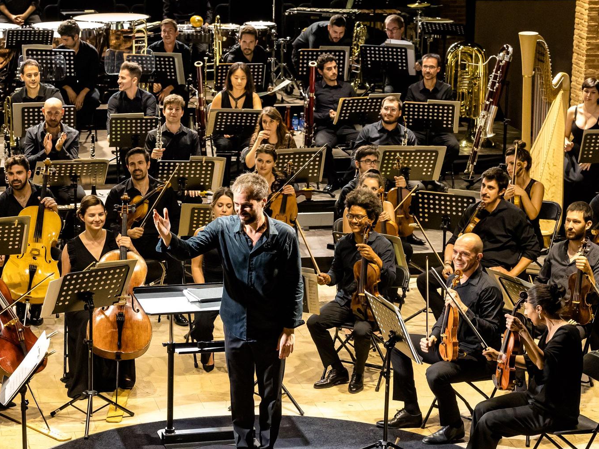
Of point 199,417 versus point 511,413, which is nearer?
point 511,413

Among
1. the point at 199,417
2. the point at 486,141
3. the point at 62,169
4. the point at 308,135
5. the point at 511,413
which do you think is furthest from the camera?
the point at 486,141

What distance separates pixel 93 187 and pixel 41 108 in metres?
1.14

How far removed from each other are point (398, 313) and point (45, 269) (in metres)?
3.04

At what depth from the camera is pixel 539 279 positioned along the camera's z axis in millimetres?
7140

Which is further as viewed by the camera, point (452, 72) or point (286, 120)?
point (452, 72)

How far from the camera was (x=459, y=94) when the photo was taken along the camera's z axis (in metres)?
12.0

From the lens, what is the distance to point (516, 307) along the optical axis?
5521 millimetres

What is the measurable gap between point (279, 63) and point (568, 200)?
15.3 feet

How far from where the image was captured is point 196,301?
5.61 m

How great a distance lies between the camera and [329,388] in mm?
6883

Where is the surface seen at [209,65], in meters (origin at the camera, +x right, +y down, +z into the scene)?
(-1.05, -1.86, 12.48)

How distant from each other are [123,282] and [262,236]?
3.73ft

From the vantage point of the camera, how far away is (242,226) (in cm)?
532

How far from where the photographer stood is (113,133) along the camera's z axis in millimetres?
8813

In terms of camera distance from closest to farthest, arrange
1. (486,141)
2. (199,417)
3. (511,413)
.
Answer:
(511,413), (199,417), (486,141)

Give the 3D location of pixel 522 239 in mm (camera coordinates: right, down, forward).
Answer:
(1517, 99, 7343)

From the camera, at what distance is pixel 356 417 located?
6.43m

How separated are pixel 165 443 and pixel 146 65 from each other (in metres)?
5.21

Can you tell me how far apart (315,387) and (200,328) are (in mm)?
875

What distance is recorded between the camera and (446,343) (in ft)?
19.5

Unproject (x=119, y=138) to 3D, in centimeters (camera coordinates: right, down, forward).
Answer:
(-150, -71, 884)

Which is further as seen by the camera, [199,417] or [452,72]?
[452,72]
